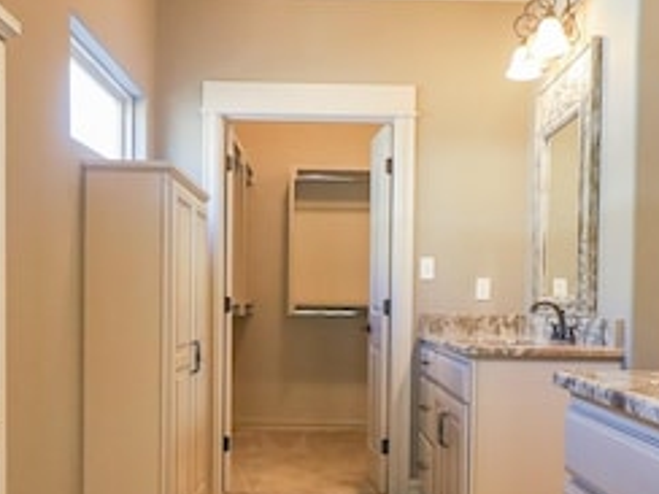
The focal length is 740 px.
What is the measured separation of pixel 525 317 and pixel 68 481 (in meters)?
2.47

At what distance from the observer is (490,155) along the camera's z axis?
4.16m

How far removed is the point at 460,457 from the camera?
9.31 ft

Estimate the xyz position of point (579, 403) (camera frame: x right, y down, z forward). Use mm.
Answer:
(528, 335, 1518)

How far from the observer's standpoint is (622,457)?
49.7 inches

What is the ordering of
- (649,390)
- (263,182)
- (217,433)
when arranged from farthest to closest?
1. (263,182)
2. (217,433)
3. (649,390)

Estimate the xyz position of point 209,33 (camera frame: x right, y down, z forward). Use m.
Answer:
(-0.64, -1.12, 4.24)

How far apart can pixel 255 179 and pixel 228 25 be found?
2.40 meters

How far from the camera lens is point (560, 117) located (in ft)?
11.8

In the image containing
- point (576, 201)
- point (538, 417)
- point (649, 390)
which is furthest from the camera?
point (576, 201)

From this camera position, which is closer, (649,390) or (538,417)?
(649,390)

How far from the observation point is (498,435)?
2677 mm

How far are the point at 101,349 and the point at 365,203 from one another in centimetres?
389

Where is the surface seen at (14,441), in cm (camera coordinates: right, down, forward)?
(-96, 60, 221)

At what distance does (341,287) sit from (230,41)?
269cm

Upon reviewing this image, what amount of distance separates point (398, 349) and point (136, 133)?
1.77m

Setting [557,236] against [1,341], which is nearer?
[1,341]

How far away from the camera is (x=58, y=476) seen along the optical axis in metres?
2.57

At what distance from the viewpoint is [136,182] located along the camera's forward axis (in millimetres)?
2919

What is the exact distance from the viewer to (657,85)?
2735mm

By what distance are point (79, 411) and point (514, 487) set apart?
1681 mm

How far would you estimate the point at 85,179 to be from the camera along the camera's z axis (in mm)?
2912

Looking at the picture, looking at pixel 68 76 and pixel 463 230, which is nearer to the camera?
pixel 68 76
